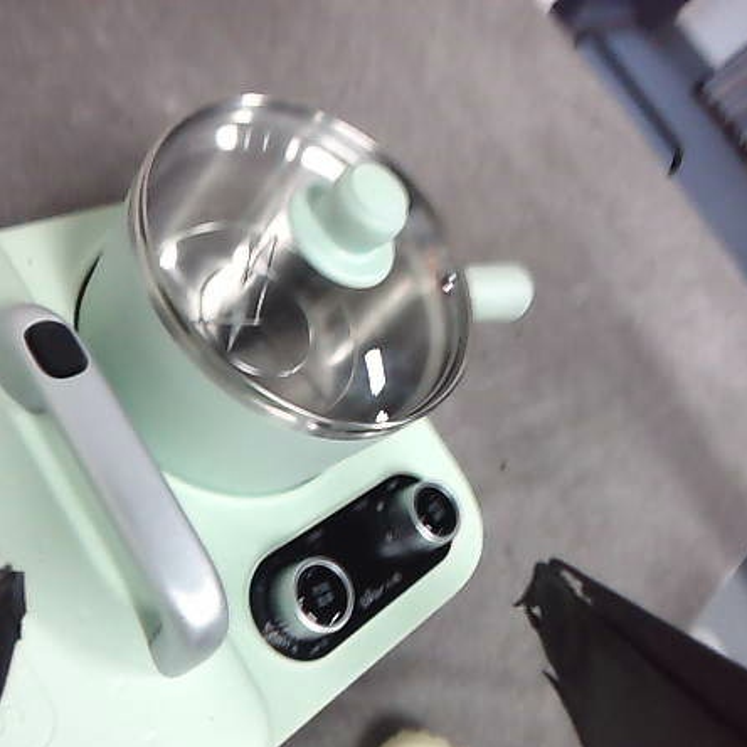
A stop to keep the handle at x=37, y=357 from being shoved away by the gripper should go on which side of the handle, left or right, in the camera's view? left
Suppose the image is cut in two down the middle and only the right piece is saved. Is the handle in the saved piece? no
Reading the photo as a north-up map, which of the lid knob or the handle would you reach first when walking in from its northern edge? the lid knob
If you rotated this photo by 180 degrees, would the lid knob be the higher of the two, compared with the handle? no
